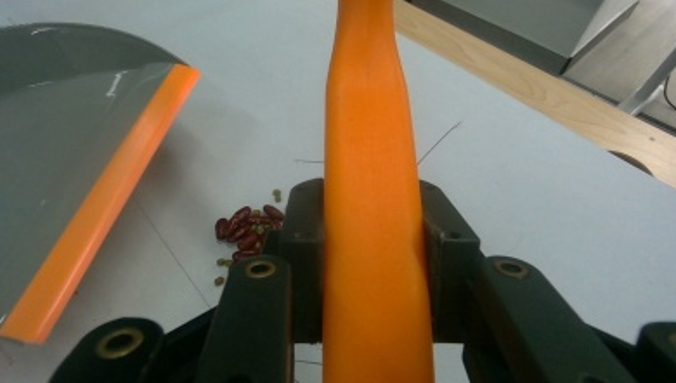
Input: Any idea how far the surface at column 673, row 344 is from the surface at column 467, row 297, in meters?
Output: They're about 0.031 m apart.
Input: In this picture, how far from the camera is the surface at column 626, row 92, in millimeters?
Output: Its depth is about 1525 mm.
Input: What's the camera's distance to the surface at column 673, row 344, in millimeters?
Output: Depth: 57 mm.
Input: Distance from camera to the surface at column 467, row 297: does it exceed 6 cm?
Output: yes
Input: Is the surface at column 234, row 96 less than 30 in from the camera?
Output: yes
